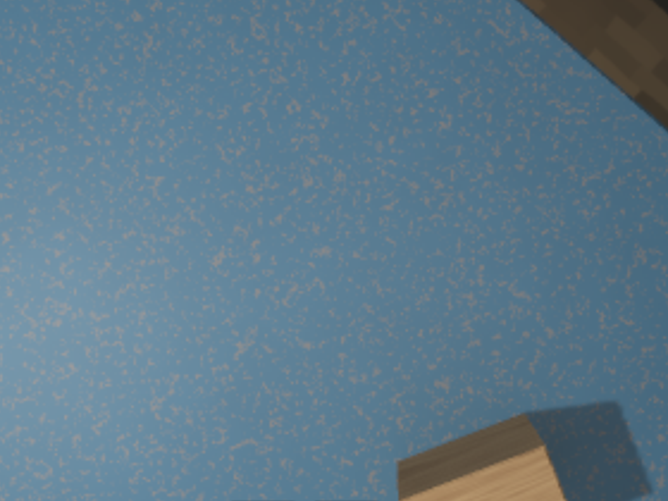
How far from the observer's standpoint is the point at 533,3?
1180 mm

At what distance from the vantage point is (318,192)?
0.427 metres

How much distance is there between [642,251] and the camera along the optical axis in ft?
1.377

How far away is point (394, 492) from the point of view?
43.4 centimetres

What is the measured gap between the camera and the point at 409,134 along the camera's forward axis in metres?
0.423

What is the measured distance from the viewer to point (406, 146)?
1.389 ft

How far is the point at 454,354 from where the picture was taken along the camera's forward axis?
428mm
